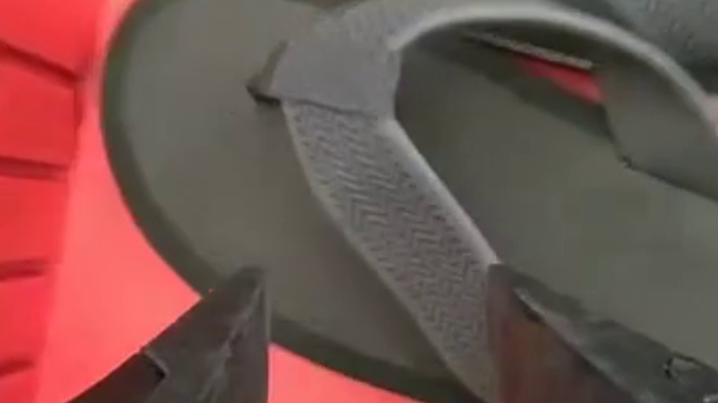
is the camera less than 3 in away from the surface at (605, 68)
no
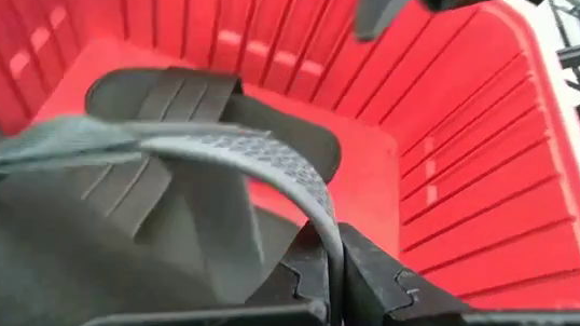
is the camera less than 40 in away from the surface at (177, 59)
yes
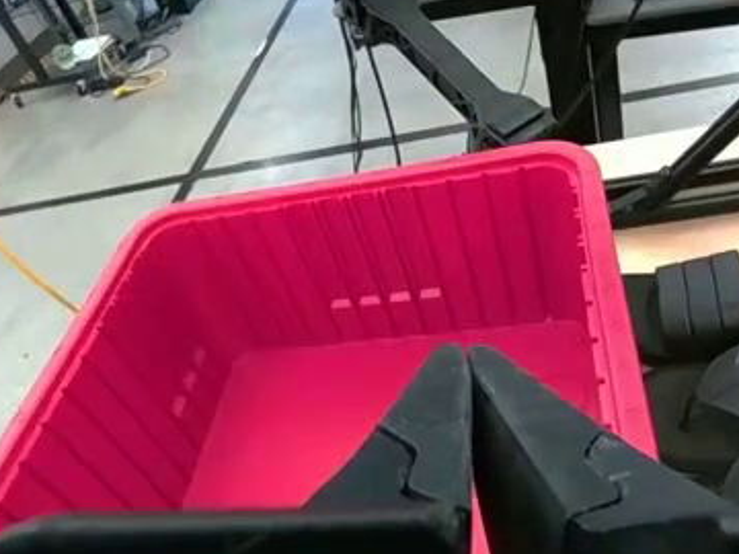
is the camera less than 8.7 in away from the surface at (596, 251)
no
